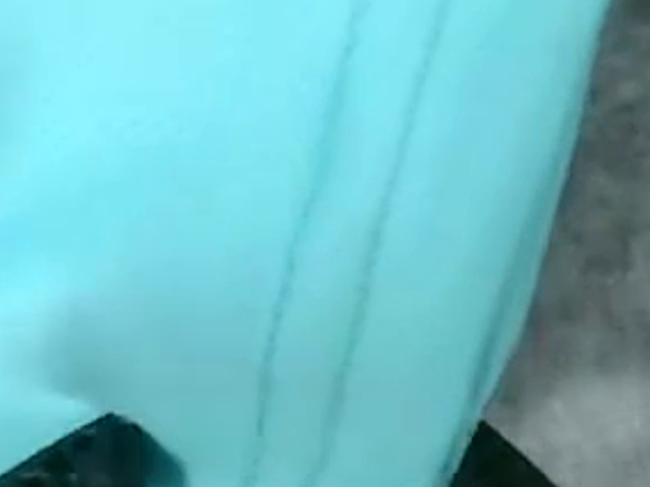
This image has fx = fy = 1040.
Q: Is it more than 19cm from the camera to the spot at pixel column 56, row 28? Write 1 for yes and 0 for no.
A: 0
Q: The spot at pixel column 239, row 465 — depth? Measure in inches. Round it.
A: ~5in
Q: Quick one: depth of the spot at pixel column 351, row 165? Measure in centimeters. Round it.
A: ~11cm
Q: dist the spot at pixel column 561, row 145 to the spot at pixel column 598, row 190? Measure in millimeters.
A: ~11mm
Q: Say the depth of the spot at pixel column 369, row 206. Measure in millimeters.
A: ~115mm
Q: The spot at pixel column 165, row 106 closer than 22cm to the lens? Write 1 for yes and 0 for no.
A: 1
